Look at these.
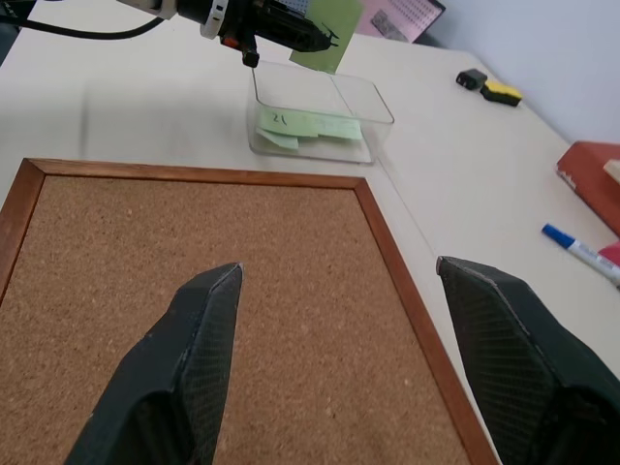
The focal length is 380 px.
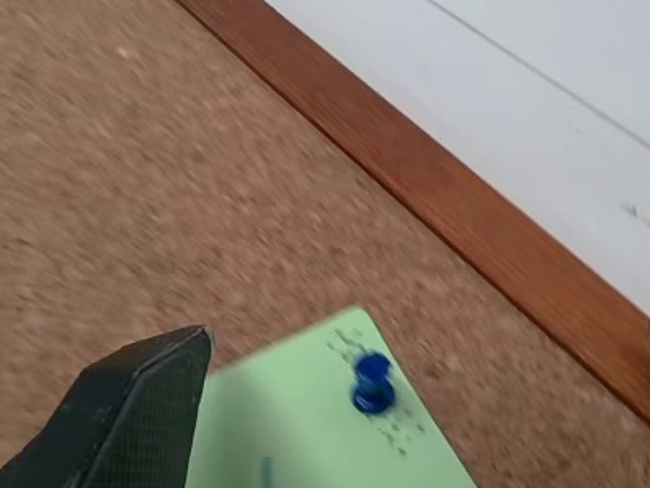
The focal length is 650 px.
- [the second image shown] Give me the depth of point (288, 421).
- About 11.0 cm.
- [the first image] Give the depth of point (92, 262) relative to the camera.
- Maybe 24.6 cm.
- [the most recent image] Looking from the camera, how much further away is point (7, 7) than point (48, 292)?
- About 5.1 cm.
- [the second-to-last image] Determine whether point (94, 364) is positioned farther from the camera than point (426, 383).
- no
